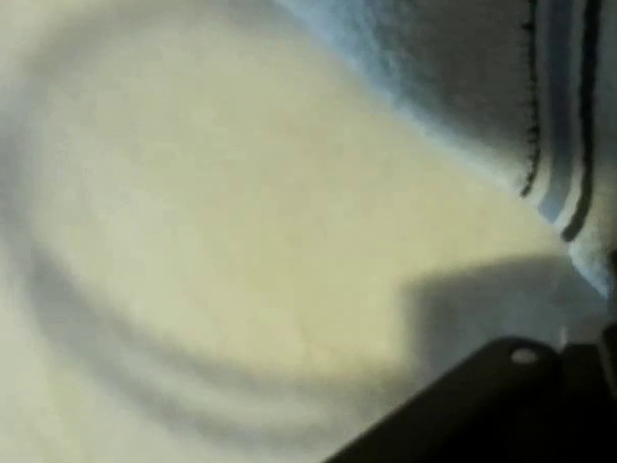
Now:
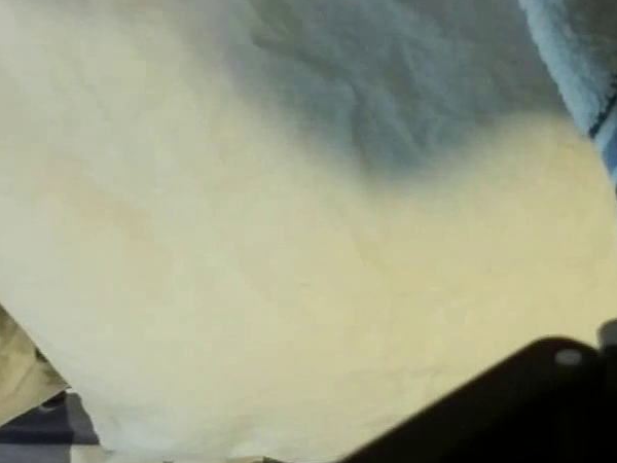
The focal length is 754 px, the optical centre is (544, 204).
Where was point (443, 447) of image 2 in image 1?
on the gripper
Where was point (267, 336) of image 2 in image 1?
out of view
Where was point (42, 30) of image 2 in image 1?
out of view
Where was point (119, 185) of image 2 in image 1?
out of view
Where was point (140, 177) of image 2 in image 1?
out of view
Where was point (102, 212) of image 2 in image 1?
out of view
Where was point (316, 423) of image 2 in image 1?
out of view
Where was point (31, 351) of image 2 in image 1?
out of view
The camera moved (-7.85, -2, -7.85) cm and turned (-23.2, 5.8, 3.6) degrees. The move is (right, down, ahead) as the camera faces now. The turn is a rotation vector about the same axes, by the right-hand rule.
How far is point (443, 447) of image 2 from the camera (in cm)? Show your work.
Same point in image 1: it moves with the camera, so can't triangulate
Depth ≈ 9.8 cm
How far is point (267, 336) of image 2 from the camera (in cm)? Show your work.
Same point in image 1: out of view, so can't triangulate
Depth ≈ 31.3 cm
